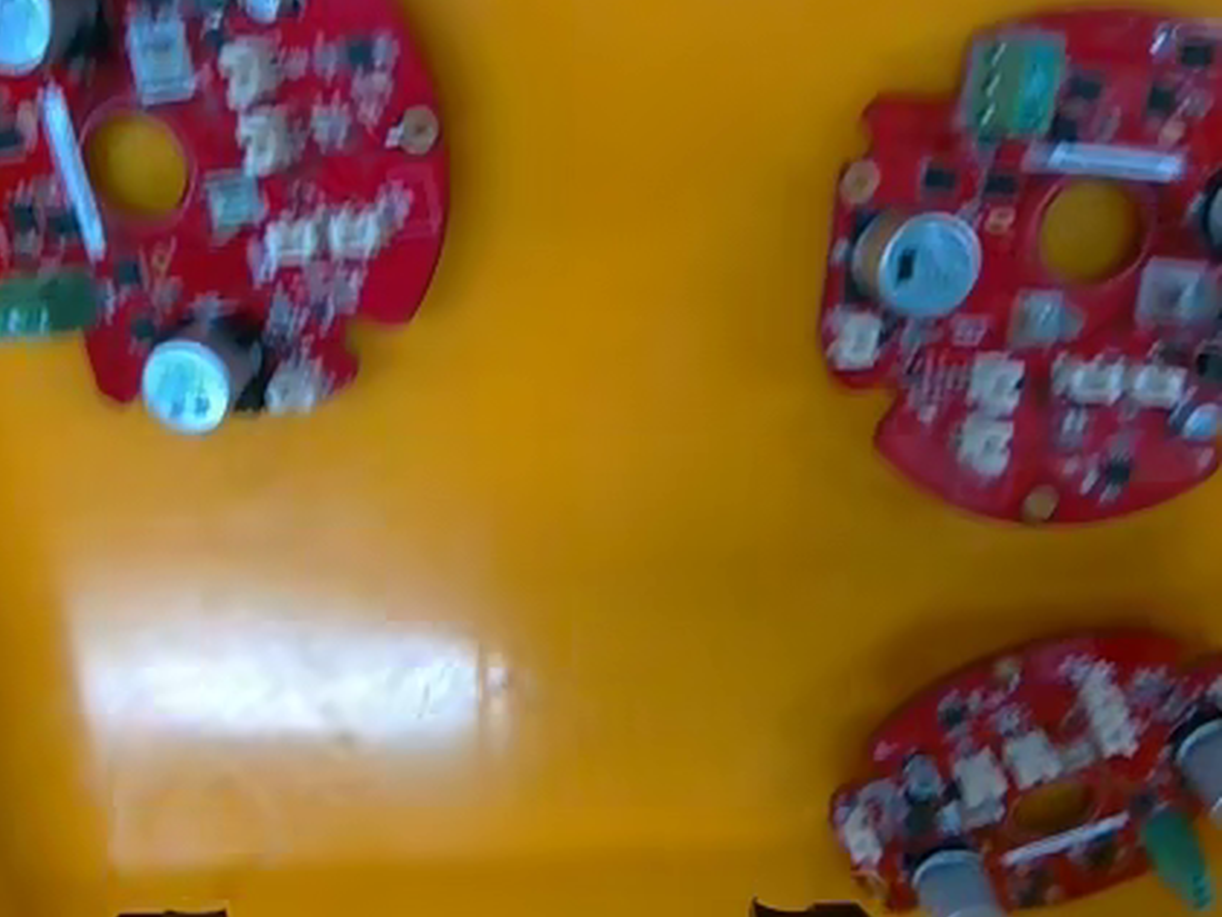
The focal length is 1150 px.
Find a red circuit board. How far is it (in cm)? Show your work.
Location: (1034, 393)
Opposite edges: (1021, 18), (1021, 517)
Size in the image = 517 - 18 = 499 px
True size: about 8.8 cm
Depth = focal length * true size / size in the image = 1150 * 8.8 / 499 = 20.3 cm
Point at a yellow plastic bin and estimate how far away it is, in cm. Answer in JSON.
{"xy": [483, 735], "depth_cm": 25.1}
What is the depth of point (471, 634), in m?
0.240
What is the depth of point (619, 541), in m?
0.230
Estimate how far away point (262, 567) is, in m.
0.234
